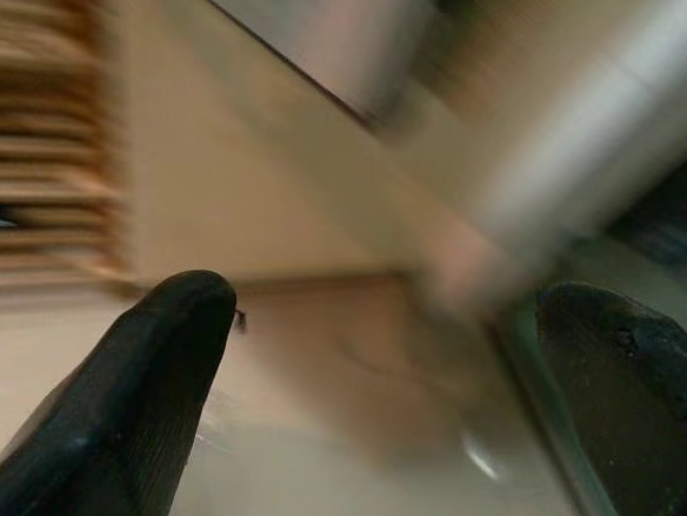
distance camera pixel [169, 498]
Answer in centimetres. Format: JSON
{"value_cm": 7.5}
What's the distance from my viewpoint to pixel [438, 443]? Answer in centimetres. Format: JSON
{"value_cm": 84.4}
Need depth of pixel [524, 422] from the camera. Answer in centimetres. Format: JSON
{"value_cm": 91.3}
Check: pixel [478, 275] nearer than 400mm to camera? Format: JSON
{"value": false}
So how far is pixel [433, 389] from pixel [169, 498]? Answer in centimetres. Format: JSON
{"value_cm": 86.3}
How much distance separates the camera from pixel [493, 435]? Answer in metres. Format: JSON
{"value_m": 0.880}
